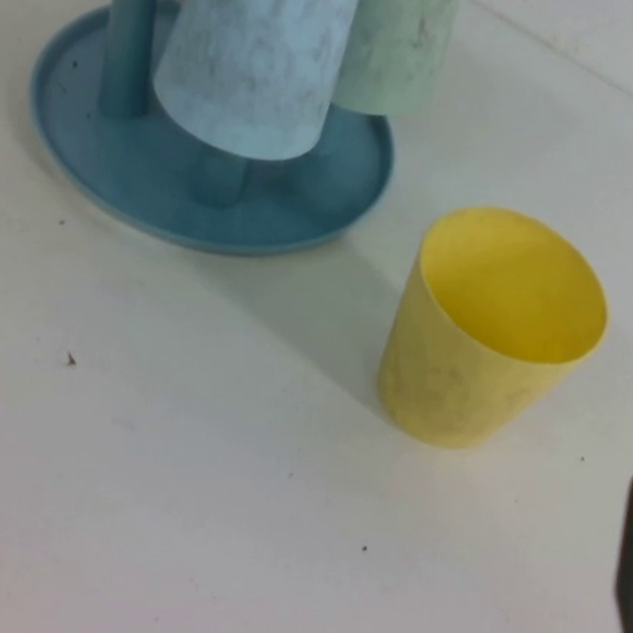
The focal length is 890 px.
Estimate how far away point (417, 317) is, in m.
0.339
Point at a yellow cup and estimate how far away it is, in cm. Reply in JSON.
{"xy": [503, 306], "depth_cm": 39.2}
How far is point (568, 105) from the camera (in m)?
0.592
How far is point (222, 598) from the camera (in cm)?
32.4
